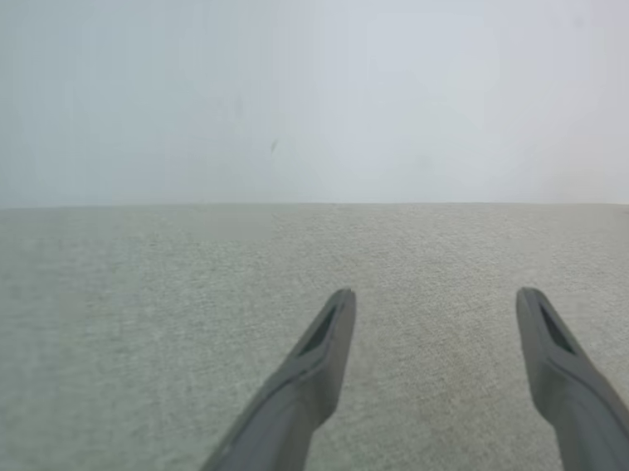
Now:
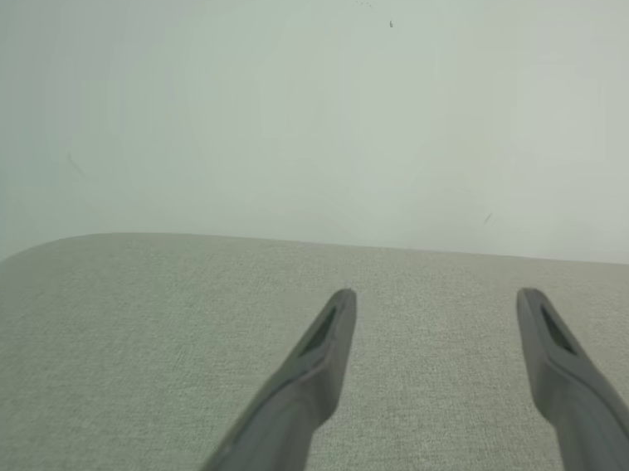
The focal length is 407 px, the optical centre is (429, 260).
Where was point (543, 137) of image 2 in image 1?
[358, 15]
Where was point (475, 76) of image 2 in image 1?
out of view
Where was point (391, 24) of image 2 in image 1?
out of view
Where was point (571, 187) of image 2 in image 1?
[406, 100]
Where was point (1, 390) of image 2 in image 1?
out of view
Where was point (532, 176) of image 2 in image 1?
[348, 80]
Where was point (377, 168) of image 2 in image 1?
[52, 58]
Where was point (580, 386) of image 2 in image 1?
on the gripper
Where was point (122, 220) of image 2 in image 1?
out of view
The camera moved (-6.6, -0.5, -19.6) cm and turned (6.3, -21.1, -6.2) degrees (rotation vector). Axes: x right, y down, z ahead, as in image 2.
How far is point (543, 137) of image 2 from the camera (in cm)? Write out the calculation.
In image 1: (358, 15)
Lens distortion: small
With the camera's turn undone = (358, 15) rotated by (-6.3, 21.1, 6.2) degrees = (533, 72)
Shift in y = 72 - 137 = -65 px
Pixels from centre = 72 - 260 = -188 px
Depth = (focal length * move down - pixels from centre * move ahead) / shift = (407 * (-0.5) - (-188) * (-19.6)) / (-65) = (-203.5 - 3684.8) / (-65) = -3888.3 / (-65) = 59.8 cm
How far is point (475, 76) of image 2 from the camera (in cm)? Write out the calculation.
In image 1: out of view, so can't triangulate
Depth by eye ~ 54.2 cm
